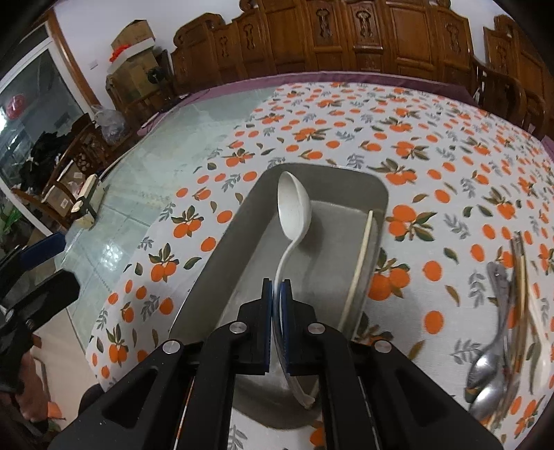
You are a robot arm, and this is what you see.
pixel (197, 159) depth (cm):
38.9
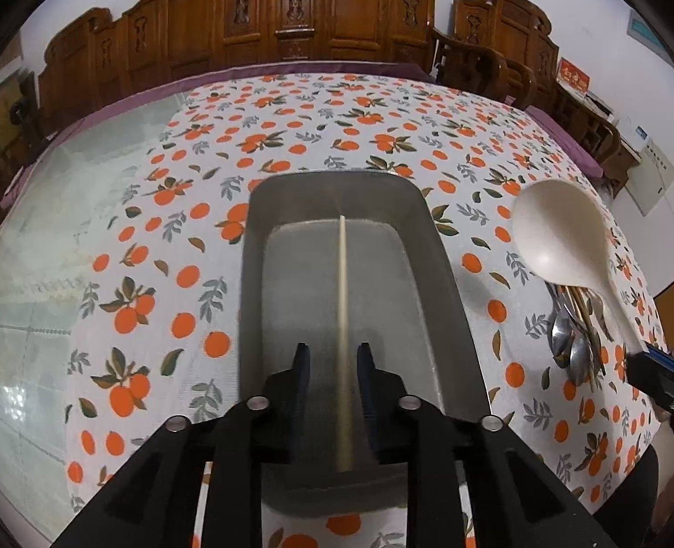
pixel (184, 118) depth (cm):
34.5
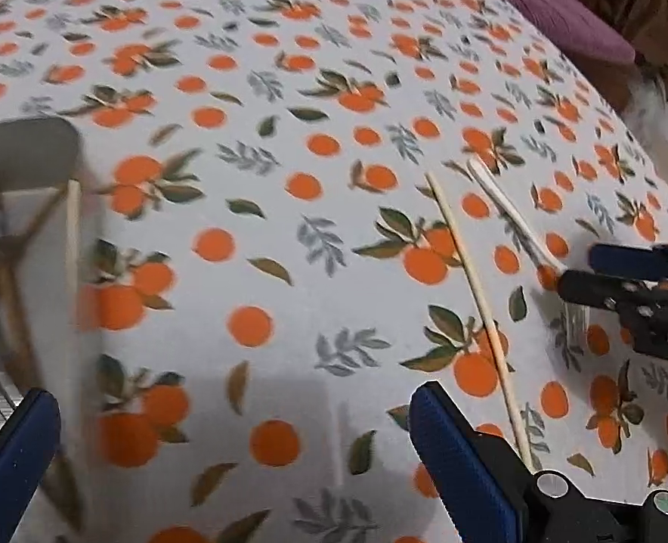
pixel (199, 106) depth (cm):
29.0
